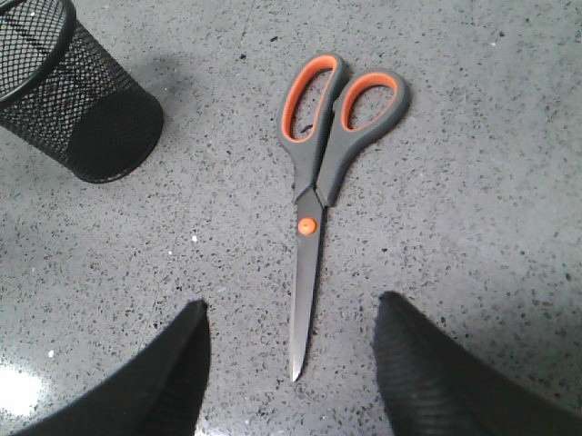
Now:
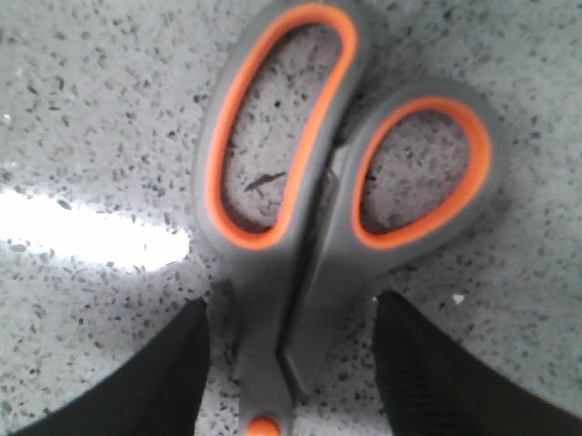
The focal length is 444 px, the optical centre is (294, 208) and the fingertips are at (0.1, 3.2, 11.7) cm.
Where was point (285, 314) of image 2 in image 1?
[316, 169]
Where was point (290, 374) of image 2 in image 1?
[320, 198]
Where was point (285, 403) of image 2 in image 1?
[319, 214]
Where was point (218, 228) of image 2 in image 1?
[286, 137]
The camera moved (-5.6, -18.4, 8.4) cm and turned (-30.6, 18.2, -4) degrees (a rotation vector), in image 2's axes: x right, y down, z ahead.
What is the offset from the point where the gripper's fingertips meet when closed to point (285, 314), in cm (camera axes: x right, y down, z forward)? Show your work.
Match in image 1: (316, 169)
Lens distortion: small
With the camera's turn undone = (316, 169) rotated by (30.6, -18.2, 4) degrees = (170, -124)
Disparity in y = -124 − 314 = -438 px
Pixels from centre = -124 − 208 = -332 px
Depth = (focal length × move down − pixels from centre × move ahead) / disparity = (444 × (-18.4) − (-332) × 8.4) / (-438) = (-8169.6 − (-2788.8)) / (-438) = -5380.8 / (-438) = 12.3 cm
Right of the camera = (x − centre x) × depth / focal length = (285 − 294) × 12.3 / 444 = -0.2 cm
Down from the camera = (y − centre y) × depth / focal length = (314 − 208) × 12.3 / 444 = 2.9 cm
From the fingertips = (right, down, depth) − fingertips = (-0.2, 2.9, 12.3) − (0.1, 3.2, 11.7) = (-0.3, -0.3, 0.6) cm
If I closed now, would that point be between the fingertips? maybe
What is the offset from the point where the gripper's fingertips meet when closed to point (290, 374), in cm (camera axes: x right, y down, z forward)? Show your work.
Match in image 1: (320, 198)
Lens distortion: small
With the camera's turn undone = (320, 198) rotated by (30.6, -18.2, 4) degrees = (175, -79)
Disparity in y = -79 − 374 = -453 px
Pixels from centre = -79 − 208 = -287 px
Depth = (focal length × move down − pixels from centre × move ahead) / disparity = (444 × (-18.4) − (-287) × 8.4) / (-453) = (-8169.6 − (-2410.8)) / (-453) = -5758.8 / (-453) = 12.7 cm
Right of the camera = (x − centre x) × depth / focal length = (290 − 294) × 12.7 / 444 = -0.1 cm
Down from the camera = (y − centre y) × depth / focal length = (374 − 208) × 12.7 / 444 = 4.7 cm
From the fingertips = (right, down, depth) − fingertips = (-0.1, 4.7, 12.7) − (0.1, 3.2, 11.7) = (-0.2, 1.5, 1.0) cm
If I closed now, would that point be between the fingertips? maybe
